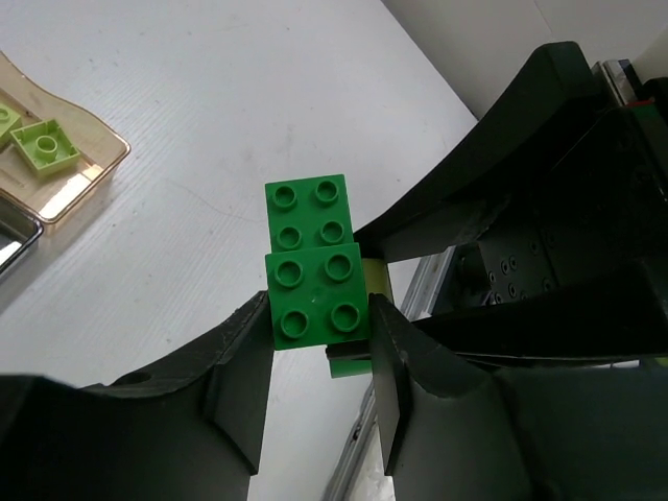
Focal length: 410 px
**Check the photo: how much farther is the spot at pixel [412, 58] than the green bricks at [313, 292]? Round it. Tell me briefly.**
I'd say 48 cm.

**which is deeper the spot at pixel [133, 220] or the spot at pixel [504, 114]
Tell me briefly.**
The farther one is the spot at pixel [133, 220].

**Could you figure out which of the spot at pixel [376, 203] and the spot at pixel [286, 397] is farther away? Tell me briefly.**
It would be the spot at pixel [376, 203].

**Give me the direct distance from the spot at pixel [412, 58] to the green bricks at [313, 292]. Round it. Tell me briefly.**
Roughly 58 cm.

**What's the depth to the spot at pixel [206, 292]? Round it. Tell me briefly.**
37 cm, roughly.

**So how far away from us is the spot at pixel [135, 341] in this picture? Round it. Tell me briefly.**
It's about 33 cm away.

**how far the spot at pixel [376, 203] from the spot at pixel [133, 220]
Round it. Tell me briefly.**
I get 28 cm.

